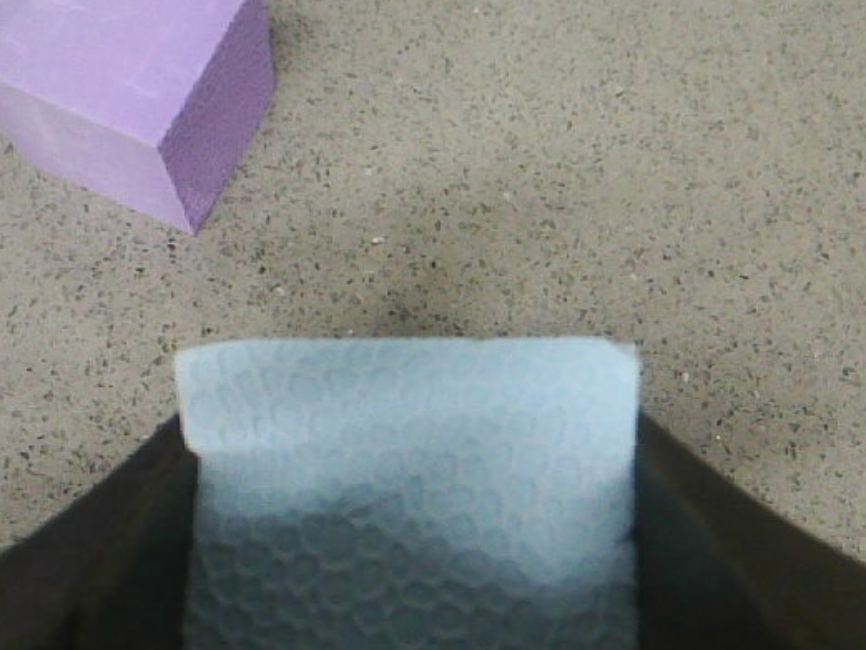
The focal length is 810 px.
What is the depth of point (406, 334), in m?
0.256
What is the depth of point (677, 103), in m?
0.294
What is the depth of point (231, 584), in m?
0.097
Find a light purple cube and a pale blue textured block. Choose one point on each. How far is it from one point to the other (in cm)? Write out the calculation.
Light purple cube: at (118, 57), depth ≈ 21.2 cm
Pale blue textured block: at (414, 506), depth ≈ 9.8 cm
Gap in the image plane ≈ 11.3 cm
Depth gap = 21.2 − 9.8 = 11.4 cm
Distance = √(gap in the image plane² + depth gap²) = √(11.3² + 11.4²) = 16.1 cm
